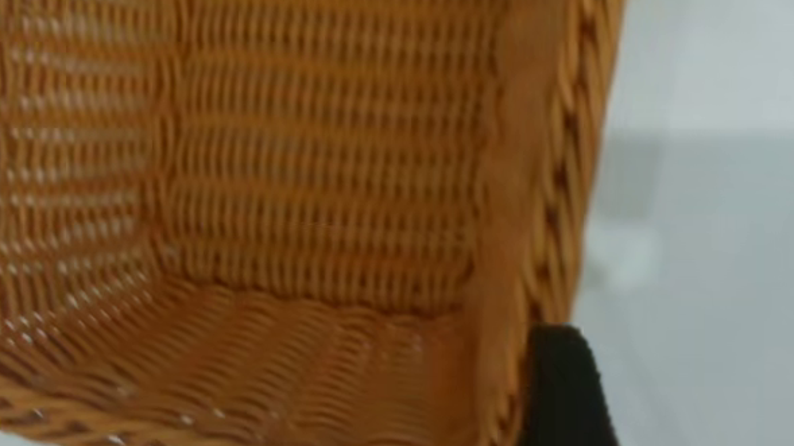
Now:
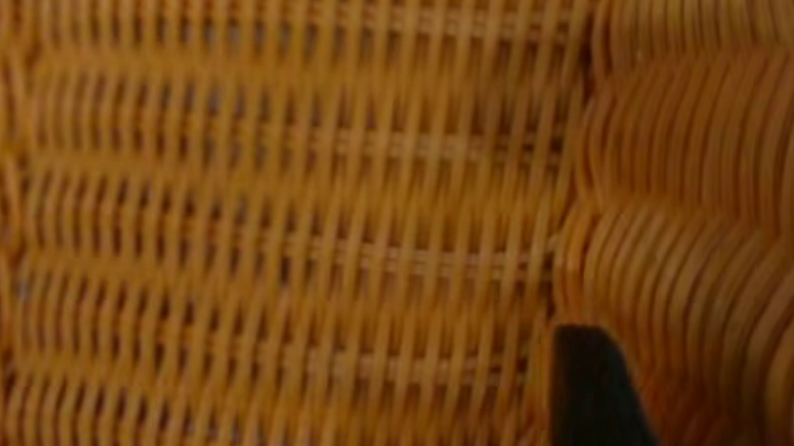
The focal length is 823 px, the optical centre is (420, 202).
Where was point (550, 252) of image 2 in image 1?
[496, 39]
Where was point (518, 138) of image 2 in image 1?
out of view
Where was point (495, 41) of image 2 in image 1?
out of view
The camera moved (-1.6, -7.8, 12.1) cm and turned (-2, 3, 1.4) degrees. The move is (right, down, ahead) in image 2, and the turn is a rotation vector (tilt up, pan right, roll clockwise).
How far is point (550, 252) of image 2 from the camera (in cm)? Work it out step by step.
In image 1: (496, 39)
Lens distortion: small
Corrected for the turn = (496, 39) rotated by (2, -3, -1.4) degrees = (449, 8)
Parallax in y = 8 - 252 = -244 px
Pixels from centre = 8 - 202 = -194 px
Depth = (focal length * move down - pixels from centre * move ahead) / parallax = (823 * (-7.8) - (-194) * 12.1) / (-244) = (-6419.4 - (-2347.4)) / (-244) = -4072 / (-244) = 16.7 cm
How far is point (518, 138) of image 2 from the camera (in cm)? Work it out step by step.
In image 1: out of view, so can't triangulate
Estimated depth ~ 16.4 cm
